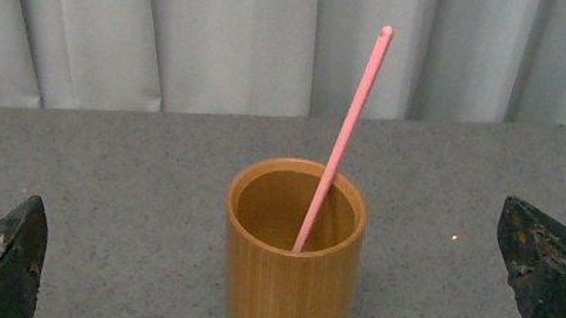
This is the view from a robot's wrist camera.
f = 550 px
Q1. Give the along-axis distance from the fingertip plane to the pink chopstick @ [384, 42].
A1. That'd be 21.5 cm.

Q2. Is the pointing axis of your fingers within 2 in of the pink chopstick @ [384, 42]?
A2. no

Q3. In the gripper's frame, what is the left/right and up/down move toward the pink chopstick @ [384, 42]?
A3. Move the gripper 8.9 cm to the right and 6.8 cm down.

